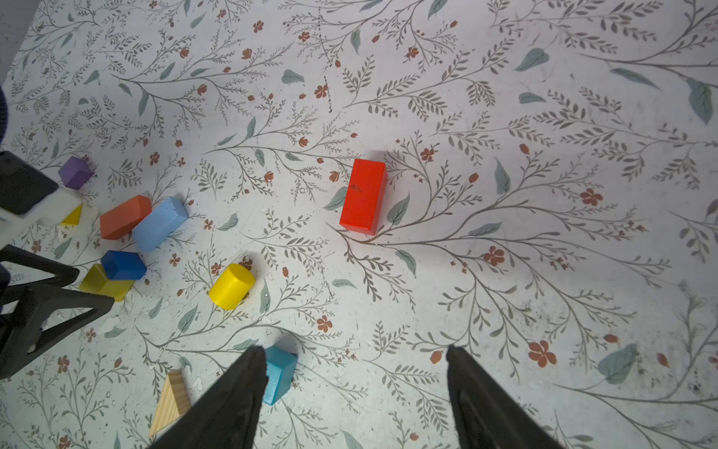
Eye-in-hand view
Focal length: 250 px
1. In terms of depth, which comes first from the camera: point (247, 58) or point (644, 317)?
point (644, 317)
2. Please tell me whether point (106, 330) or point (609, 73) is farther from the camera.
point (106, 330)
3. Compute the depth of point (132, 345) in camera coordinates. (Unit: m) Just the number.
0.280
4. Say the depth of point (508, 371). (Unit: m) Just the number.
0.199
